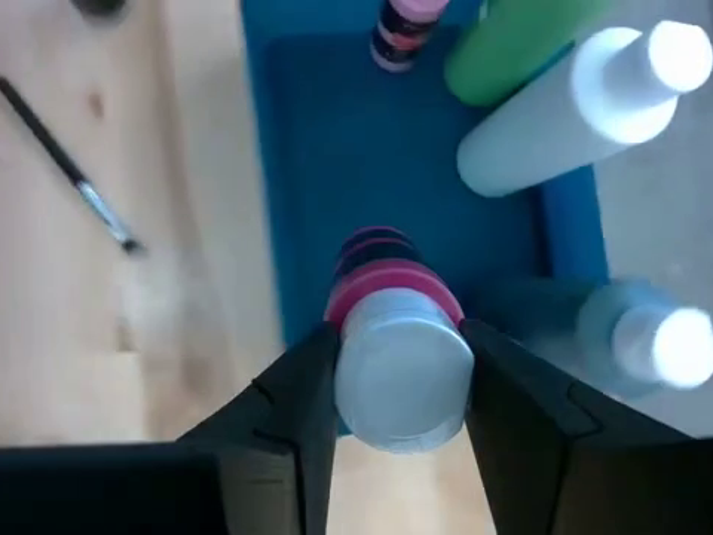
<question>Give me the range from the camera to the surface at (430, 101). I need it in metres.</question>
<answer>0.326</answer>
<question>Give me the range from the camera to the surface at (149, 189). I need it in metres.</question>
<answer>0.301</answer>
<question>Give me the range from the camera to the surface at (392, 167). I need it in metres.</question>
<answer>0.323</answer>
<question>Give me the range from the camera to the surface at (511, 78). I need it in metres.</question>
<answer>0.282</answer>
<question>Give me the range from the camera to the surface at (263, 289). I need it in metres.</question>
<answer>0.309</answer>
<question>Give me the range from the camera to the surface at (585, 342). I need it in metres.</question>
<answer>0.190</answer>
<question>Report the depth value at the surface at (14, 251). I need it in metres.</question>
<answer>0.289</answer>
